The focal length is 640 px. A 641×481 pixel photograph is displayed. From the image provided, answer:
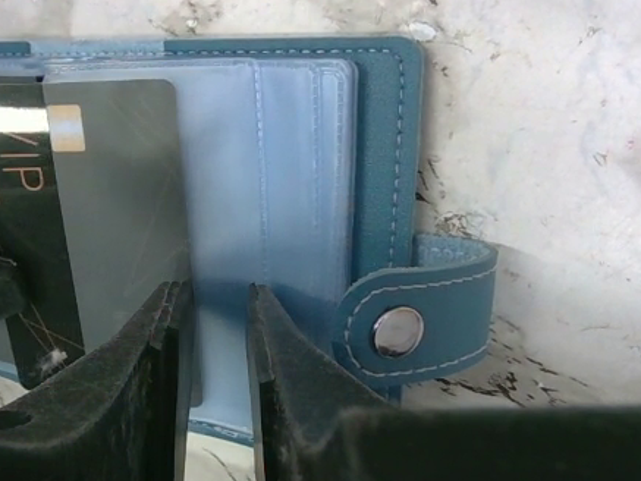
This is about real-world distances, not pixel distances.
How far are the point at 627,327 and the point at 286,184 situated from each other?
0.237ft

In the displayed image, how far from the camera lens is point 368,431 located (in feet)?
0.110

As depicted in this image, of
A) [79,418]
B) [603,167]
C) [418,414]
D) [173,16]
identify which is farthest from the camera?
[173,16]

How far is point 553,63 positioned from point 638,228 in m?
0.034

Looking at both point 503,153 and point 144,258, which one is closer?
point 503,153

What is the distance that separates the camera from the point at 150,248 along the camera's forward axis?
15.1cm

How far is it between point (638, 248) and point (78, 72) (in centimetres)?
12.2

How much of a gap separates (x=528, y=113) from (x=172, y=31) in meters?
0.081

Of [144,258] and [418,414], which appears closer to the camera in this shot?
[418,414]

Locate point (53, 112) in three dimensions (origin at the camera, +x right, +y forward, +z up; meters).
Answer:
(-0.063, 0.142, 0.030)

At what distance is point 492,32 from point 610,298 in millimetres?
56

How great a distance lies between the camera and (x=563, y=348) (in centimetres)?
13.6

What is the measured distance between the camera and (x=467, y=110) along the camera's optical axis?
128mm

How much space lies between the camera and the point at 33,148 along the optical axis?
0.145 meters

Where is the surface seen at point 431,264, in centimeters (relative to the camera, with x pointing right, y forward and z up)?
(2.2, 13.5, -0.5)

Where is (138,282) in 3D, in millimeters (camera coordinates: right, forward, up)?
(-46, 155, -10)

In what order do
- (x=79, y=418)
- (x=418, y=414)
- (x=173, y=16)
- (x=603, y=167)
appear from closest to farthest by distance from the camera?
(x=418, y=414)
(x=79, y=418)
(x=603, y=167)
(x=173, y=16)

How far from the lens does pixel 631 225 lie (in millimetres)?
125

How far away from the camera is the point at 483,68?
0.411ft

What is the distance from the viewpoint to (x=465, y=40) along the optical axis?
0.410ft

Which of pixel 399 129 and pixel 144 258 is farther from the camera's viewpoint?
pixel 144 258

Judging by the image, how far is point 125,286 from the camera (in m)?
0.156

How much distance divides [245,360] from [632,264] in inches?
3.38
